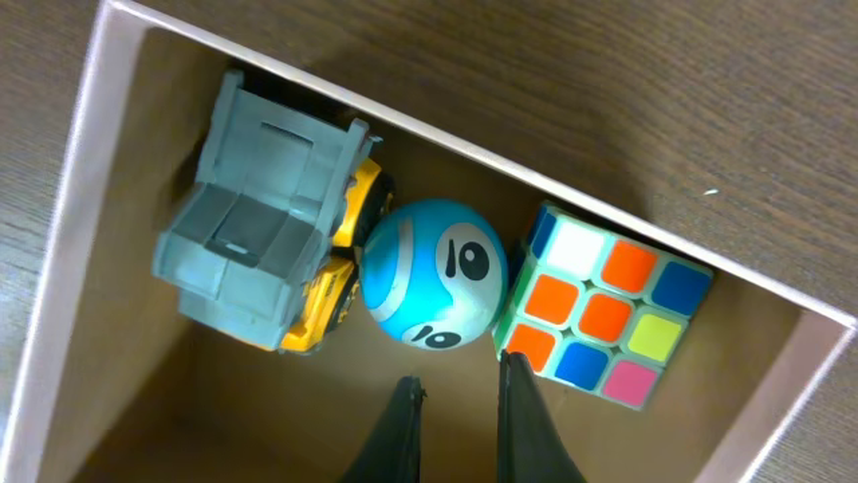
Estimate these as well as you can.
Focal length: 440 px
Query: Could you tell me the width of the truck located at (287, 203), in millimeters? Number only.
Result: 63
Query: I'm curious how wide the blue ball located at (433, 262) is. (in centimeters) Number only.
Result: 5.3
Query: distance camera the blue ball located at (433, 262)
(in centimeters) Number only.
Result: 14.9
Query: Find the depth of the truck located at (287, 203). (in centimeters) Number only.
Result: 14.5
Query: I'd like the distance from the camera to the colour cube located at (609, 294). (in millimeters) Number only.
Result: 149
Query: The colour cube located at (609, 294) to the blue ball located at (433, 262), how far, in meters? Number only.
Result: 0.061
